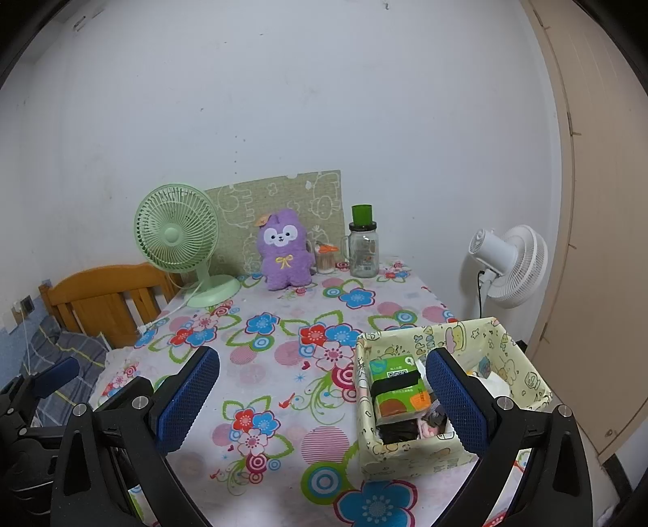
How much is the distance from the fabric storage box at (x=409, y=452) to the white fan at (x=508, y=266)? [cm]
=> 72.4
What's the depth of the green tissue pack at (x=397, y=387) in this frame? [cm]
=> 22.9
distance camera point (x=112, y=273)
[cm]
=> 67.0
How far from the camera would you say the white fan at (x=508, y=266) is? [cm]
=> 62.3
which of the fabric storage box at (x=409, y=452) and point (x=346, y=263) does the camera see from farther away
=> point (x=346, y=263)
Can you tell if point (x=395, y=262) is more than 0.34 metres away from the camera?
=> yes
